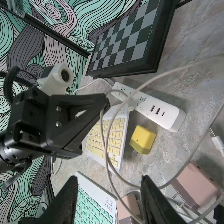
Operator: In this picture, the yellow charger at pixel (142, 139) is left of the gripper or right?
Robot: right
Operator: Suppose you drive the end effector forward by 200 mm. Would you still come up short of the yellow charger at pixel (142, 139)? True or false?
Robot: False.
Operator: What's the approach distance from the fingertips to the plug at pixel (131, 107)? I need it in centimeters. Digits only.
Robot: 20.1
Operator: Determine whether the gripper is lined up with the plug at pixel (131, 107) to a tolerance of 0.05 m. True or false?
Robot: False.
